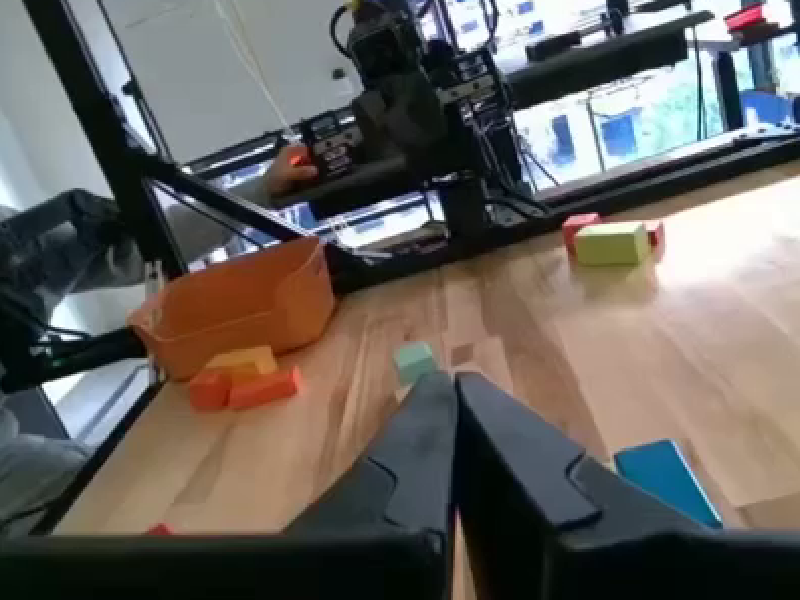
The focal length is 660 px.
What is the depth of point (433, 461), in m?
0.074
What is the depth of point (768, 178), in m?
0.684
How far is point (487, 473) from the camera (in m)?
0.078
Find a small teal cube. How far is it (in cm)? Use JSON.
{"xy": [413, 358], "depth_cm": 49.5}
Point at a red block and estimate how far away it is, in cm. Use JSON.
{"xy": [273, 386], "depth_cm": 57.0}
